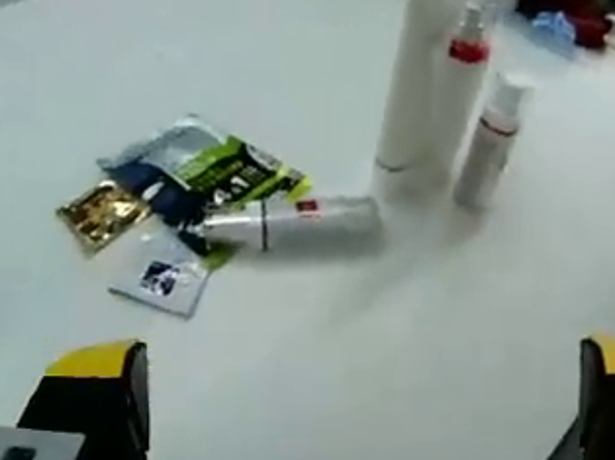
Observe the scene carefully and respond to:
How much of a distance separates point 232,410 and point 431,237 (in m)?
0.20

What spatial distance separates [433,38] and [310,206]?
0.14m

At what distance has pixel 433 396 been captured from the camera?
22.3 cm

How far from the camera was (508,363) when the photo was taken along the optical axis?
9.34 inches

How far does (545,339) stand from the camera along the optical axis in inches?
9.78

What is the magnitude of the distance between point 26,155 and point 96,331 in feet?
0.72

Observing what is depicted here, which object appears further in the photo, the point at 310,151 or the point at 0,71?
the point at 0,71

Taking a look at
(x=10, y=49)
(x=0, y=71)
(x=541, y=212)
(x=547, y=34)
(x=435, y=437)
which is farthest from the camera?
(x=547, y=34)

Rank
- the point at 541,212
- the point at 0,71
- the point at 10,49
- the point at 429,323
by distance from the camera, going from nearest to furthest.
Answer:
1. the point at 429,323
2. the point at 541,212
3. the point at 0,71
4. the point at 10,49

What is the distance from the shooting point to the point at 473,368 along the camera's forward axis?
236 mm

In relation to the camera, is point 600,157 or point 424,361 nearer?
point 424,361

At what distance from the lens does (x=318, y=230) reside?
281 mm

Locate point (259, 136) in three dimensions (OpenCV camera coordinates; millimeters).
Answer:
(-46, -88, 387)

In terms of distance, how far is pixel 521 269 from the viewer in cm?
29.3

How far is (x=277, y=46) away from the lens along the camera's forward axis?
540mm

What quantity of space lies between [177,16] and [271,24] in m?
0.17

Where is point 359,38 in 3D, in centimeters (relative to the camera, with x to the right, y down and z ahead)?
(7.7, -29.5, 58.9)

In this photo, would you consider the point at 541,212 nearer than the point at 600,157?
Yes

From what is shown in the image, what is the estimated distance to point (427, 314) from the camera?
0.27m

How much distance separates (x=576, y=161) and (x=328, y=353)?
1.222 feet

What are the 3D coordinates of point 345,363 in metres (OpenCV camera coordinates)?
(0.021, 0.080, 0.238)

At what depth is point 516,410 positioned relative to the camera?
8.44 inches

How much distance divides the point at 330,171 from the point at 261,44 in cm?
29.2
